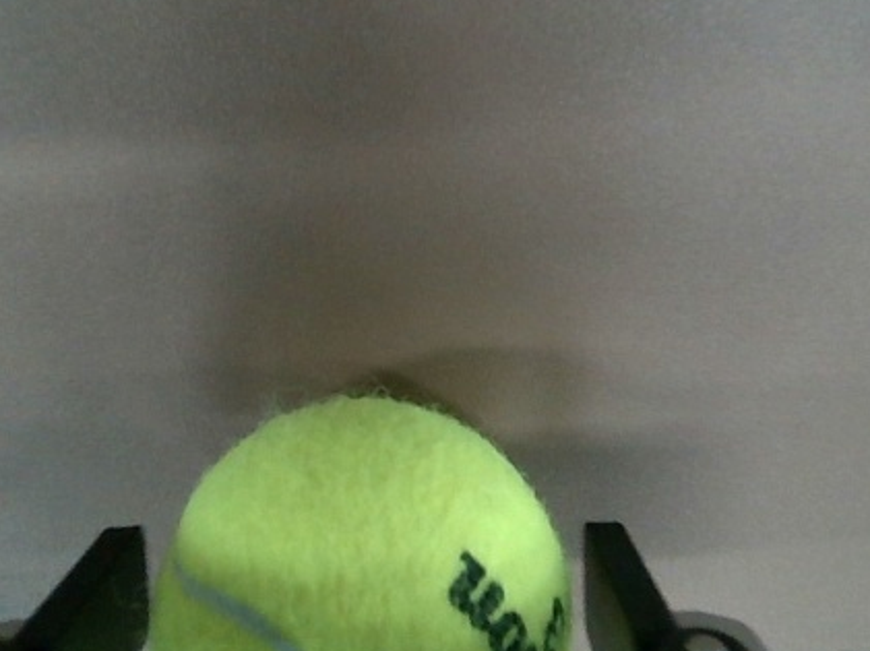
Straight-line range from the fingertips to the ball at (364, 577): 5.8cm.
